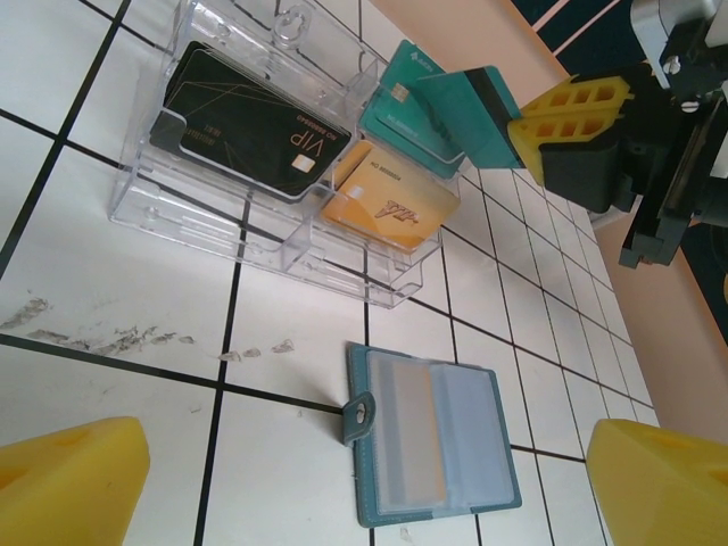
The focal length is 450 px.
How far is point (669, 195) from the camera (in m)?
0.187
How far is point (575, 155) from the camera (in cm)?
21.6
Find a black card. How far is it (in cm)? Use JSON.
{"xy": [248, 130], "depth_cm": 22.4}
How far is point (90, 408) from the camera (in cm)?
17.8
